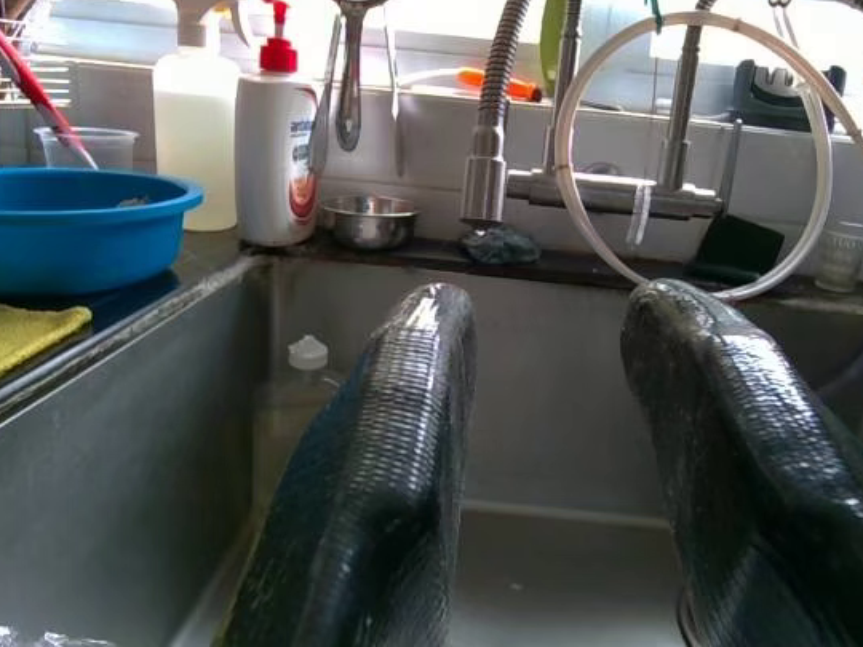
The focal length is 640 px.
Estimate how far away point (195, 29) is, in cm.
51.7
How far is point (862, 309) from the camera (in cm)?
52.5
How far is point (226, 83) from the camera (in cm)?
51.2
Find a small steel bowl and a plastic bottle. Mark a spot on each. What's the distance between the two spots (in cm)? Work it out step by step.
Small steel bowl: pixel (366, 222), depth ≈ 52.1 cm
Plastic bottle: pixel (277, 103), depth ≈ 48.8 cm
Offset in the image plane ≈ 11.0 cm
Depth offset = 52.1 - 48.8 = 3.3 cm
Straight-line distance = √(offset in the image plane² + depth offset²) = √(11.0² + 3.3²) = 11.5 cm
